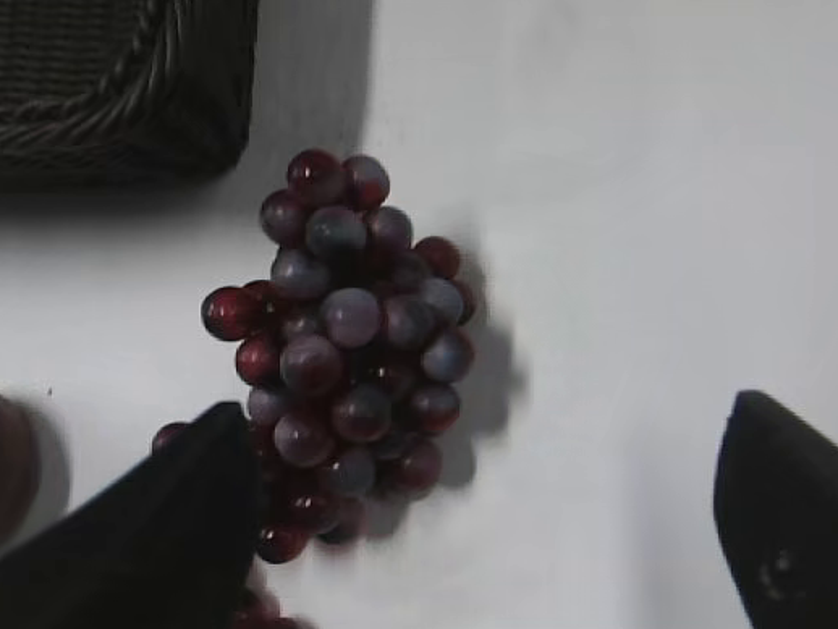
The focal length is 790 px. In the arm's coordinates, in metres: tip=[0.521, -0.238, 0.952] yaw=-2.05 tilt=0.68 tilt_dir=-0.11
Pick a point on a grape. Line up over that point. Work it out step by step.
Grape: at (350, 309)
Going straight down, the gripper lands at: (616, 461)
Gap right in the image ≈ -0.071 m
Gap up in the image ≈ 0.045 m
Image right, in the arm's axes = (cos(yaw), sin(yaw)) = (cos(-2.05), sin(-2.05)) = (-0.461, -0.887)
Image up, in the arm's axes = (-sin(yaw), cos(yaw)) = (0.887, -0.461)
Move = gap right × image right + gap up × image up = -0.071 × (-0.461, -0.887) + 0.045 × (0.887, -0.461) = (0.073, 0.042) m
New position = tip + move = (0.521, -0.238) + (0.073, 0.042) = (0.594, -0.196) m
Distance to move = √(0.073² + 0.042²) = 0.084 m
Already lined up (within 0.02 m)? 0.084 ≥ 0.02, so no
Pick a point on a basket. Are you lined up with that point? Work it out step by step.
Basket: at (130, 101)
Going straight down, the gripper lands at: (616, 461)
Gap right in the image ≈ -0.142 m
Gap up in the image ≈ 0.115 m
Image right, in the arm's axes = (cos(yaw), sin(yaw)) = (cos(-2.05), sin(-2.05)) = (-0.461, -0.887)
Image up, in the arm's axes = (-sin(yaw), cos(yaw)) = (0.887, -0.461)
Move = gap right × image right + gap up × image up = -0.142 × (-0.461, -0.887) + 0.115 × (0.887, -0.461) = (0.167, 0.073) m
New position = tip + move = (0.521, -0.238) + (0.167, 0.073) = (0.688, -0.165) m
Distance to move = √(0.167² + 0.073²) = 0.182 m
Lined up (within 0.02 m)? 0.182 ≥ 0.02, so no
